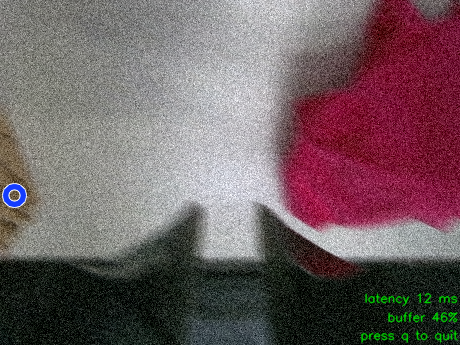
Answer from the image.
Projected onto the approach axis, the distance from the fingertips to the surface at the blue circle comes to 49 mm.
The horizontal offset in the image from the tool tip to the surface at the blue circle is 173 mm to the left.
